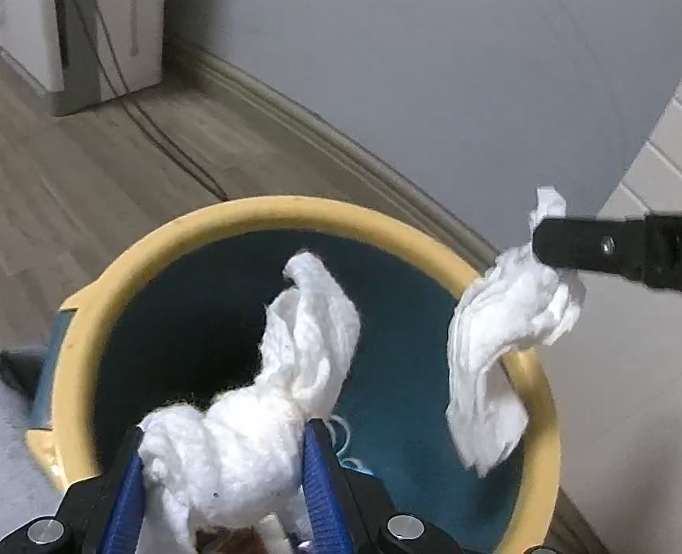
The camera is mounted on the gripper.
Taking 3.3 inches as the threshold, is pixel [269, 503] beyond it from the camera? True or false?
True.
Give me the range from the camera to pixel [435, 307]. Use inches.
12.3
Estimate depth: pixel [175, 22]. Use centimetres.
82.5
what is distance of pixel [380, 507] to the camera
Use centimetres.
8.5
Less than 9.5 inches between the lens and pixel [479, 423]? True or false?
True.
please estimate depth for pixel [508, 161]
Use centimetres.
56.7
